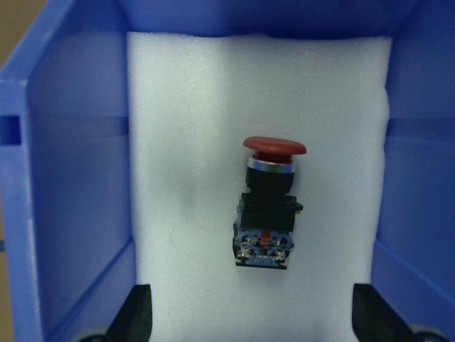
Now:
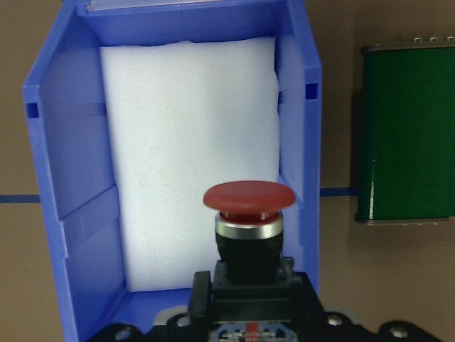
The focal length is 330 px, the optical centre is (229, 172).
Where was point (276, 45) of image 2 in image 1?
[393, 51]
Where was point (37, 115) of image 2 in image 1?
[18, 140]
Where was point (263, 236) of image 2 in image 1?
moved
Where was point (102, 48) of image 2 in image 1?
[130, 34]
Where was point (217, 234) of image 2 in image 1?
moved
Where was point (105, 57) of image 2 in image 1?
[134, 47]
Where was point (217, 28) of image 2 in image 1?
[314, 16]
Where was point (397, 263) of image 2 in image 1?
out of view
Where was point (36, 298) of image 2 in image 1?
out of view
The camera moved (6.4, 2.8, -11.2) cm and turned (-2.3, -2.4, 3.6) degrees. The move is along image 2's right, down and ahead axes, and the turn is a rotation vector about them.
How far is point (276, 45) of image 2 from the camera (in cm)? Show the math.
In image 1: (393, 51)
Lens distortion: small
Without the rotation = (393, 51) rotated by (2.3, 2.4, -3.6) degrees = (405, 22)
Disparity in x = 405 - 276 = 129 px
Pixels from centre = 405 - 229 = 176 px
Depth = (focal length * move right - pixels from centre * move ahead) / disparity = (330 * 6.4 - 176 * (-11.2)) / 129 = (2112 - (-1971.2)) / 129 = 4083.2 / 129 = 31.7 cm
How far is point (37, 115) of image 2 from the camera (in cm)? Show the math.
In image 1: (18, 140)
Lens distortion: small
Without the rotation = (18, 140) rotated by (2.3, 2.4, -3.6) degrees = (34, 140)
Disparity in y = 140 - 115 = 25 px
Pixels from centre = 140 - 172 = -32 px
Depth = (focal length * move down - pixels from centre * move ahead) / disparity = (330 * 2.8 - (-32) * (-11.2)) / 25 = (924 - 358.4) / 25 = 565.6 / 25 = 22.6 cm
